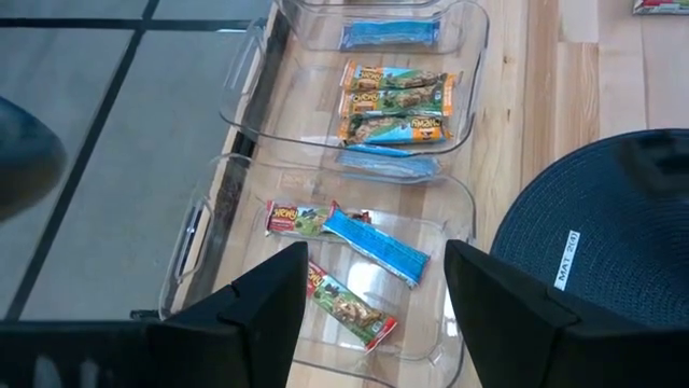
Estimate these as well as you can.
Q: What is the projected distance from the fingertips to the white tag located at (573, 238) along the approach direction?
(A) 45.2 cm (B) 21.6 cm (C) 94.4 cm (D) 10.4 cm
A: (B) 21.6 cm
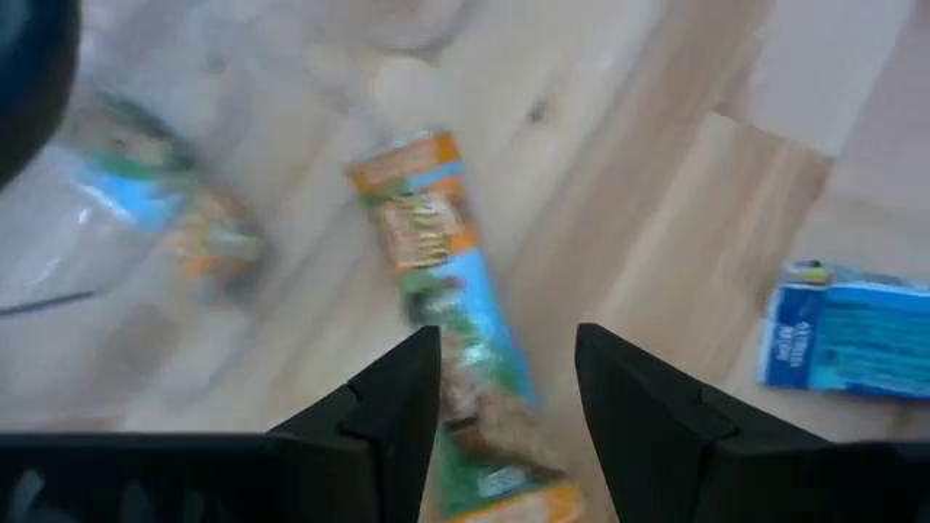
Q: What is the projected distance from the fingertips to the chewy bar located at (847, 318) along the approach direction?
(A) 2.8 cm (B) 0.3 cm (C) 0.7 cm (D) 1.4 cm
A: (A) 2.8 cm
